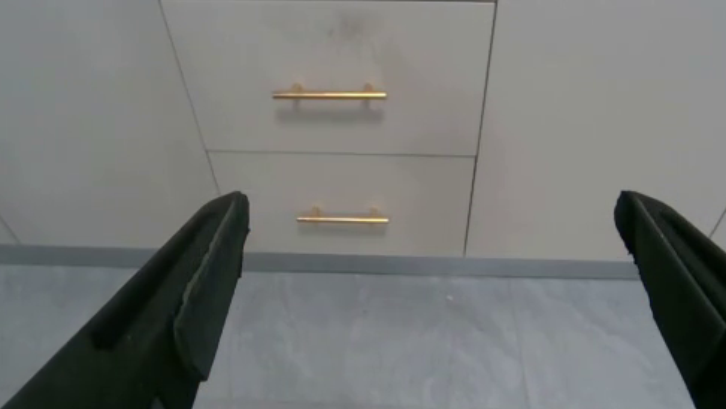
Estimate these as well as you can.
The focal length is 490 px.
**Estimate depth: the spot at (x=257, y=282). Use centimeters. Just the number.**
99.2

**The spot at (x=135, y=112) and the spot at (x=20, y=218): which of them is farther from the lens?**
spot at (x=20, y=218)

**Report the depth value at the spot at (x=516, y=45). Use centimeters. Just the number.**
63.3

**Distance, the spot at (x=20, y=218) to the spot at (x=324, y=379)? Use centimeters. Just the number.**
66.1

